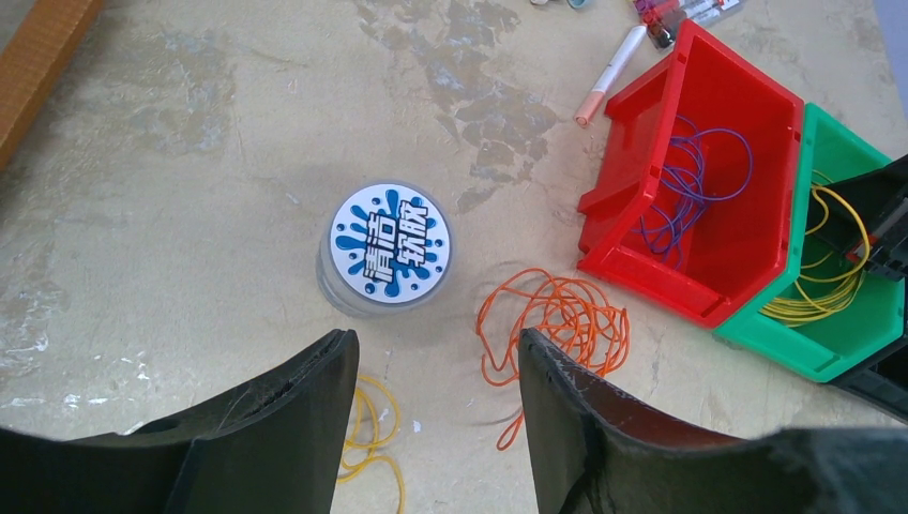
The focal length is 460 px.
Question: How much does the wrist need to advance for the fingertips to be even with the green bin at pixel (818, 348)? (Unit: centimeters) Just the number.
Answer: 10.3

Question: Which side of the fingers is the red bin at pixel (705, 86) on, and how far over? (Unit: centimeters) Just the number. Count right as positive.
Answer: 19.2

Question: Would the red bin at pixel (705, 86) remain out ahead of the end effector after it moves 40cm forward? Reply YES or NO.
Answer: NO

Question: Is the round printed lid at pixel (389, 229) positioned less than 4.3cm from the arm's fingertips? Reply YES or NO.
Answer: NO

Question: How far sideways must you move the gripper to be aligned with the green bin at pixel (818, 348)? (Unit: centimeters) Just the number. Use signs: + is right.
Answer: 28.0

